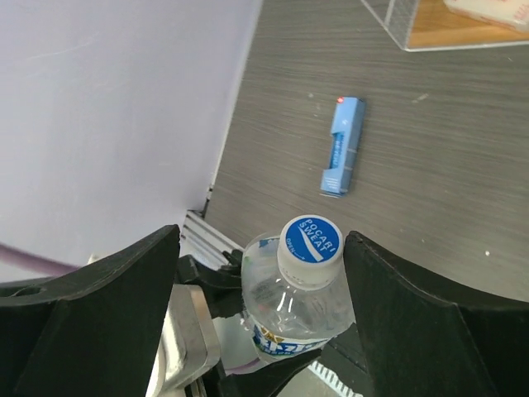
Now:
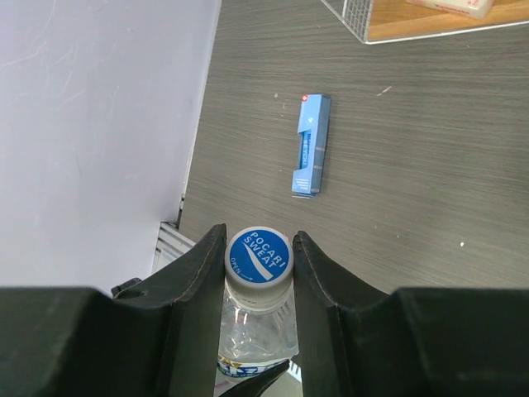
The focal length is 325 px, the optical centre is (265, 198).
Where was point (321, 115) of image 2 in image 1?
[356, 118]
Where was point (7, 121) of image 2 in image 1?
[57, 105]
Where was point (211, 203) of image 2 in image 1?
[238, 195]
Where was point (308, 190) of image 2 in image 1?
[337, 190]
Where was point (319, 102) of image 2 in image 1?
[354, 105]
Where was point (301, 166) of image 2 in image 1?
[331, 166]
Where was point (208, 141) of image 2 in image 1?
[240, 136]
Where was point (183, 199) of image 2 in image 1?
[210, 190]
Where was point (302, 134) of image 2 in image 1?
[335, 135]
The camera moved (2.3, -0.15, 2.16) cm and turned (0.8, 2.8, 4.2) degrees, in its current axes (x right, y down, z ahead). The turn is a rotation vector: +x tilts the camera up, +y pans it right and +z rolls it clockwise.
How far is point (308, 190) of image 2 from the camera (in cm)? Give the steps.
Match in image 1: (337, 190)
Lens distortion: small
Corrected for the turn = (337, 190) rotated by (-0.8, -2.8, -4.2) degrees = (320, 190)
Parallax in x = 320 − 308 = 12 px
Pixels from centre = 320 − 265 = 55 px
Depth = (focal length × move right − pixels from centre × move ahead) ÷ parallax = (325 × 2.3 − 55 × 2.16) ÷ 12 = (747.5 − 118.8) ÷ 12 = 628.7 ÷ 12 = 52.4 cm
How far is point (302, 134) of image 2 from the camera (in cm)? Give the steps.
Match in image 1: (335, 135)
Lens distortion: small
Corrected for the turn = (335, 135) rotated by (-0.8, -2.8, -4.2) degrees = (314, 136)
Parallax in x = 314 − 302 = 12 px
Pixels from centre = 314 − 265 = 49 px
Depth = (focal length × move right − pixels from centre × move ahead) ÷ parallax = (325 × 2.3 − 49 × 2.16) ÷ 12 = (747.5 − 105.84) ÷ 12 = 641.66 ÷ 12 = 53.5 cm
